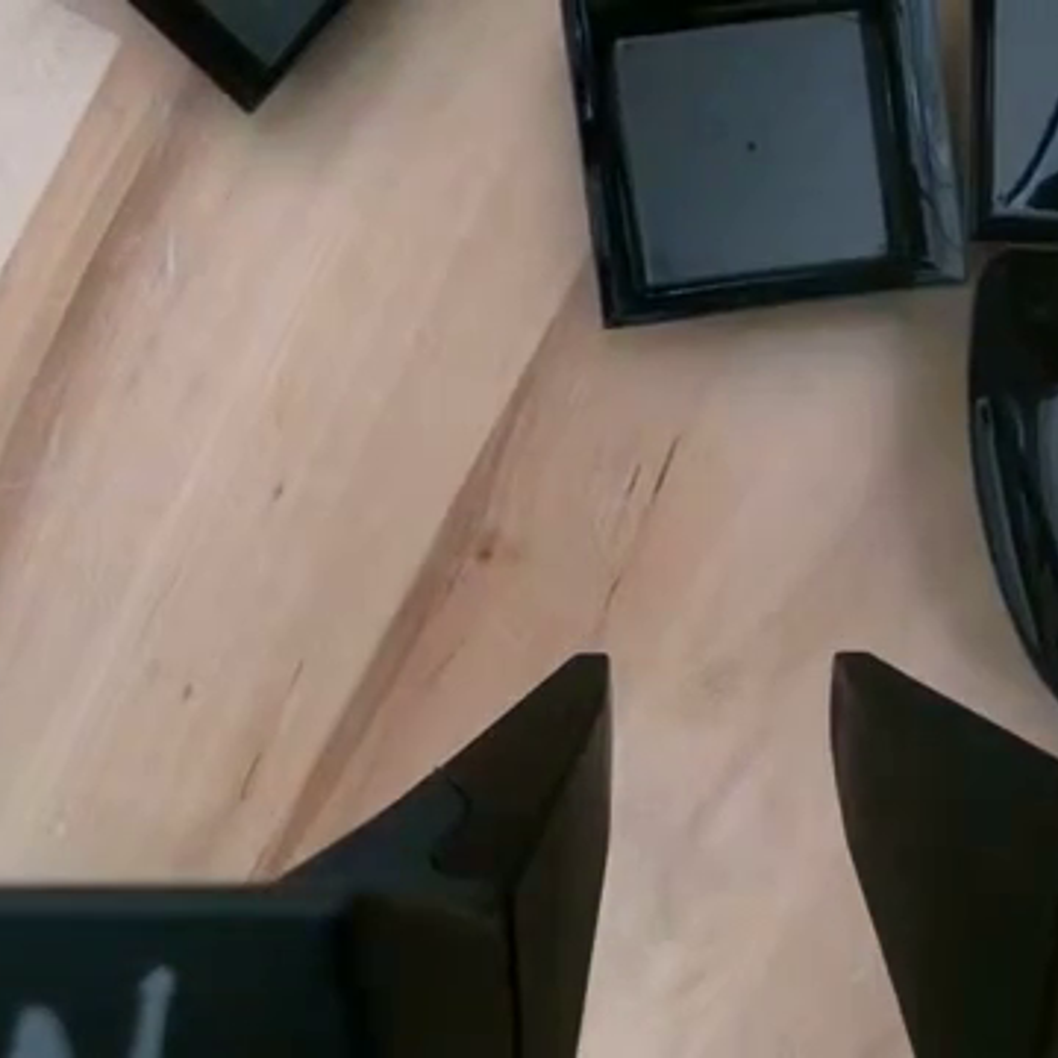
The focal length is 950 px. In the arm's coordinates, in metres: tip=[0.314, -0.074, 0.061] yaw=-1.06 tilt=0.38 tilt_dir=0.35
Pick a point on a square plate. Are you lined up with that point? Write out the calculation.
Square plate: pixel (762, 107)
Spot straight below the gripper: (675, 648)
Offset right in the image: about 0.014 m
Offset up in the image: about 0.096 m
Image right, in the arm's axes = (cos(yaw), sin(yaw)) = (cos(-1.06), sin(-1.06)) = (0.489, -0.872)
Image up, in the arm's axes = (-sin(yaw), cos(yaw)) = (0.872, 0.489)
Move = offset right * image right + offset up * image up = 0.014 * (0.489, -0.872) + 0.096 * (0.872, 0.489) = (0.091, 0.035) m
Goal = tip + move = (0.314, -0.074) + (0.091, 0.035) = (0.405, -0.039) m
Distance to move = sqrt(0.091^2 + 0.035^2) = 0.097 m
Lined up (within 0.02 m)? 0.097 >= 0.02, so no
